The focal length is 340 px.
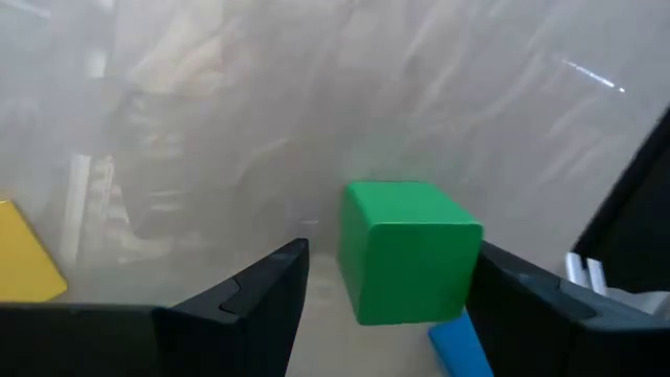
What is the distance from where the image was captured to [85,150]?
0.09 m

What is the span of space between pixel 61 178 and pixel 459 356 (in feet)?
0.44

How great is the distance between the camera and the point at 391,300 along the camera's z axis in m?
0.09

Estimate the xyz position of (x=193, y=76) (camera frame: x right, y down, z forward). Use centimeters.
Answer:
(-3.7, -3.0, 8.7)

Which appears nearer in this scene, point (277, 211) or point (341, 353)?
point (277, 211)

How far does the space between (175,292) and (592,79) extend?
14.8 cm

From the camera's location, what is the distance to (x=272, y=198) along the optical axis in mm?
102

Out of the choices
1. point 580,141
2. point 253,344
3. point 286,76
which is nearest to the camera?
point 253,344

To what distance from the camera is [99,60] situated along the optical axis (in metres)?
0.08

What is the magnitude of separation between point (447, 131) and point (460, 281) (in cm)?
4.5

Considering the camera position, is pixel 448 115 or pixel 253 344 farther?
pixel 448 115

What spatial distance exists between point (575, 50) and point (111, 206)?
143 millimetres

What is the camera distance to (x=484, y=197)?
0.12 m

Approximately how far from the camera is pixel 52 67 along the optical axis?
0.08m

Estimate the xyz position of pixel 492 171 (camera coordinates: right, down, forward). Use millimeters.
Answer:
(51, -7, 111)

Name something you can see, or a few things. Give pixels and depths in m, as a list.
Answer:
- blue block [461, 347]: 0.120 m
- green cube [408, 251]: 0.082 m
- yellow block [23, 257]: 0.092 m

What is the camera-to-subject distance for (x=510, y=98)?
0.10 metres

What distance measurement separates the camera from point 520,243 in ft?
0.41
